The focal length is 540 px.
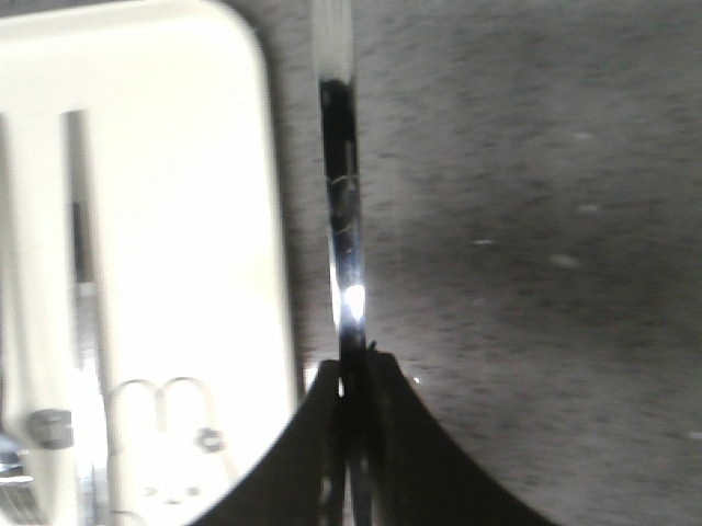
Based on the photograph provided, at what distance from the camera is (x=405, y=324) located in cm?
21.9

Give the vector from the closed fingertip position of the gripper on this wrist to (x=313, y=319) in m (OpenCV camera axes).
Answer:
(-0.017, -0.003, 0.108)

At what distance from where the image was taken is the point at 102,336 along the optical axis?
0.780 feet

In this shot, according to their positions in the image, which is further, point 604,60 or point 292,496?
point 604,60

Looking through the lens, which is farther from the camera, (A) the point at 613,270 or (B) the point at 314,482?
(A) the point at 613,270

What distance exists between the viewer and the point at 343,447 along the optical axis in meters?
0.083

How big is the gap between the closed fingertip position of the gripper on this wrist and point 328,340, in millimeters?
107

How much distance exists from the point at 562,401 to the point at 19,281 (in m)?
0.236

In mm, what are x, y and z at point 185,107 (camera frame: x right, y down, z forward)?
(-69, -61, 231)

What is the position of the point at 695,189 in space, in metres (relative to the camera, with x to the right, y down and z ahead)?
(0.129, -0.023, 0.202)

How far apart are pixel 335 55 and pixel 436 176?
0.134 metres

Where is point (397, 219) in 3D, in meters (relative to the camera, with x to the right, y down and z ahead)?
(0.020, -0.012, 0.219)

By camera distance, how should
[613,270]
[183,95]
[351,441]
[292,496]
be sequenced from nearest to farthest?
[292,496] < [351,441] < [613,270] < [183,95]

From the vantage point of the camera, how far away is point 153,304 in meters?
0.234

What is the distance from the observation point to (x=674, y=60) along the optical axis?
0.203 metres

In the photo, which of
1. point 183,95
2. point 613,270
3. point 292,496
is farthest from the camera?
point 183,95

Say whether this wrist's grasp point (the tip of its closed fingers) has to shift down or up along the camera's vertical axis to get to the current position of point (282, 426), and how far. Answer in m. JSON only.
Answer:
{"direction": "down", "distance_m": 0.040}

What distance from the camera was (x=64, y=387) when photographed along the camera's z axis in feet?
0.789

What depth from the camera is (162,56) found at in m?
0.232

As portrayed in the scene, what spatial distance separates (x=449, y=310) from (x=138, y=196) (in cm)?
14.0

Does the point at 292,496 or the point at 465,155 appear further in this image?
the point at 465,155

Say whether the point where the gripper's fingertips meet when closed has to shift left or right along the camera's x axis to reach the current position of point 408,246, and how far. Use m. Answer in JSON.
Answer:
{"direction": "right", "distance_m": 0.022}

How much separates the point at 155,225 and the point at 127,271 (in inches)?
0.93

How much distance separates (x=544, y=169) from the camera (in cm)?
21.0

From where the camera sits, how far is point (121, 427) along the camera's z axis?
9.31 inches

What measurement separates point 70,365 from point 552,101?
23.0 centimetres

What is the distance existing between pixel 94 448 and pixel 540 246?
0.207 meters
